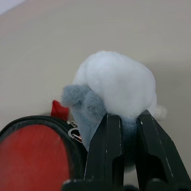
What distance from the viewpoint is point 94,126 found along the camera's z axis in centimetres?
8.7

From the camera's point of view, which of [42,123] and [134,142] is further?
[42,123]

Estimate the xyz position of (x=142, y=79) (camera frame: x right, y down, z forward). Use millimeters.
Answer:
(26, -9, 86)

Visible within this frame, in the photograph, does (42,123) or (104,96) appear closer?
(104,96)

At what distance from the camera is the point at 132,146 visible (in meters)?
0.07

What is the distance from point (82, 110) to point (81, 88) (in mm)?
13

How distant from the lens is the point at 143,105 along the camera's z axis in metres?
0.08

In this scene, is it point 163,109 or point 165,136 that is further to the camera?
point 163,109

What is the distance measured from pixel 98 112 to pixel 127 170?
0.03 metres

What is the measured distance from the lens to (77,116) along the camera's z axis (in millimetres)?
95

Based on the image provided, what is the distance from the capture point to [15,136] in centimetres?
19.8

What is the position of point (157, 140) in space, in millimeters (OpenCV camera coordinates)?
(25, 18, 63)

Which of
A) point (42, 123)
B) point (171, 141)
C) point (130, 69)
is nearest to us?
point (171, 141)

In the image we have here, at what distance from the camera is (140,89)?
0.08m

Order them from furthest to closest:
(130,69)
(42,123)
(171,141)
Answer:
(42,123) → (130,69) → (171,141)

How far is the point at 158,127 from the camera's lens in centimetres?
6.9

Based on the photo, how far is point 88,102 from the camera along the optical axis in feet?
0.28

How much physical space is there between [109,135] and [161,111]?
2.25 inches

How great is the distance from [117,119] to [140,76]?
3.0cm

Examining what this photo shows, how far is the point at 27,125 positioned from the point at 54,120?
1.54 inches

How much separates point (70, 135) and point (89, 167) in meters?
0.11

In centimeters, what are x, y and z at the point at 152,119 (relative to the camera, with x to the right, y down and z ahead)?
(2.7, 1.2, 7.3)

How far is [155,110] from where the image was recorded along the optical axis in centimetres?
10.4
